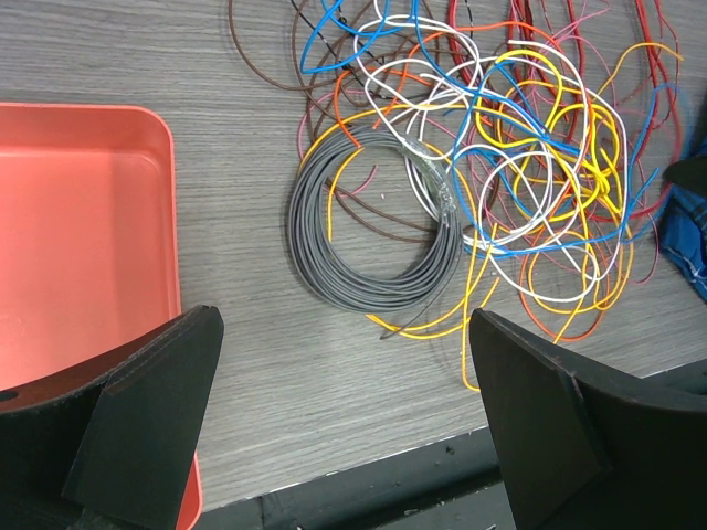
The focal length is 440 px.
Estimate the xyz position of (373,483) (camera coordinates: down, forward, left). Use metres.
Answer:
(0.149, 0.297, -0.013)

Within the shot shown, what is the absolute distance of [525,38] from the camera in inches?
13.62

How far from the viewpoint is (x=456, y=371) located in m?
0.307

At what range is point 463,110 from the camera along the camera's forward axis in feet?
1.049

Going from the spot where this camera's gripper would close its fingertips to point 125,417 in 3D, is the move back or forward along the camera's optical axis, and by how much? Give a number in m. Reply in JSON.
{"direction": "back", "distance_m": 0.063}

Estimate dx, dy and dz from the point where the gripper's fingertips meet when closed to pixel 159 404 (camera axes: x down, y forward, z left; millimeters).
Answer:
(14, -48, 43)

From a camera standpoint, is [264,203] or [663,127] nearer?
[264,203]

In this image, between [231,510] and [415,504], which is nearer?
[231,510]

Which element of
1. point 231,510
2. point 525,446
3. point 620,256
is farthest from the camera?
point 620,256

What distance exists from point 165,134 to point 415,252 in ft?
0.564

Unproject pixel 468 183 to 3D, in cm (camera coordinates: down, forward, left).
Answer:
(-6.1, 31.8, -8.4)

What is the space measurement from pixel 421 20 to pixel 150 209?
8.90 inches

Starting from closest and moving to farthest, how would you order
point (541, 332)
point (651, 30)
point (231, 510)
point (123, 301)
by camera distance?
1. point (123, 301)
2. point (231, 510)
3. point (541, 332)
4. point (651, 30)

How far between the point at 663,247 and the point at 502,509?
0.278 m

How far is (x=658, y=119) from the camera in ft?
1.351

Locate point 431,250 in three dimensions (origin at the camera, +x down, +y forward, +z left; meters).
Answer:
(-0.012, 0.292, -0.052)

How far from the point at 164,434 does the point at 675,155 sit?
19.77 inches

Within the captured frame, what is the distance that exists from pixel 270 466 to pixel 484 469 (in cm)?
17.4

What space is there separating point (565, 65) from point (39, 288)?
0.409 meters

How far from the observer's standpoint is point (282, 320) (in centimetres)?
26.0

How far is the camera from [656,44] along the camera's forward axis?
1.354 feet

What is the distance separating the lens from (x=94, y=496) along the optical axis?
0.250ft

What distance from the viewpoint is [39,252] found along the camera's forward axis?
8.32 inches

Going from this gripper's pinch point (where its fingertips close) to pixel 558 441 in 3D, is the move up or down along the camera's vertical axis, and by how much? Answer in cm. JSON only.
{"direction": "down", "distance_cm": 1.7}

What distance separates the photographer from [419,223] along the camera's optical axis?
0.300 meters

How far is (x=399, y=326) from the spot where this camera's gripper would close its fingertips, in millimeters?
143

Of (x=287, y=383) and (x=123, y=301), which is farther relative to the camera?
(x=287, y=383)
